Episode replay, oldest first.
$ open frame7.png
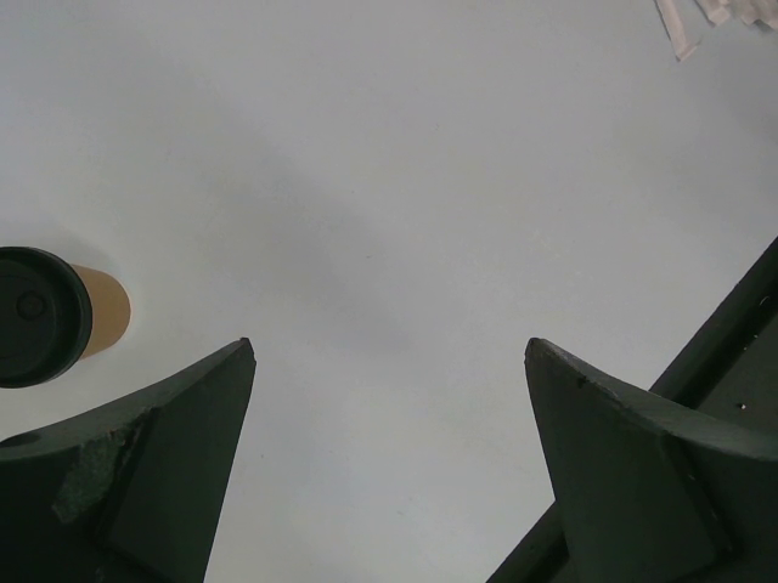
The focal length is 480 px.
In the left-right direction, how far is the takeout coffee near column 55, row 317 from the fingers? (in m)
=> left: 0.203 metres
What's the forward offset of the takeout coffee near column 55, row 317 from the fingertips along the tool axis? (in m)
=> approximately 0.090 metres
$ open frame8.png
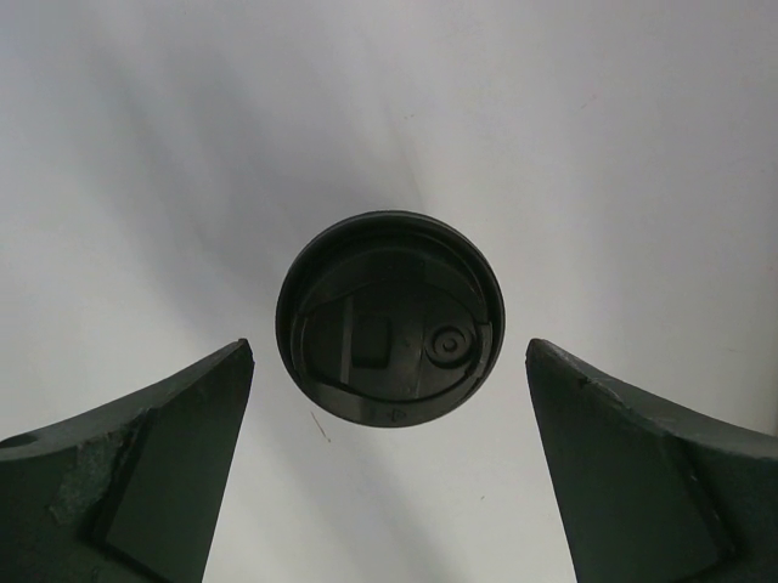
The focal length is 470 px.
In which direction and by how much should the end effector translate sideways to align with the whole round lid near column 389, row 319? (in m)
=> right: 0.001 metres
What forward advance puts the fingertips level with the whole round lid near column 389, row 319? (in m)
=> approximately 0.015 metres
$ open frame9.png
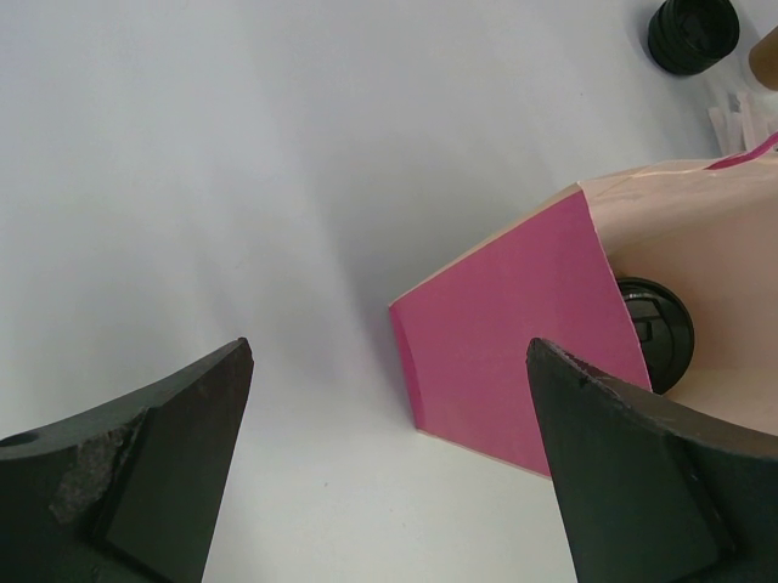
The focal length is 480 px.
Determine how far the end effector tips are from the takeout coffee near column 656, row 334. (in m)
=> approximately 0.248 metres
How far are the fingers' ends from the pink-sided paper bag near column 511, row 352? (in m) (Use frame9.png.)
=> approximately 0.090 metres
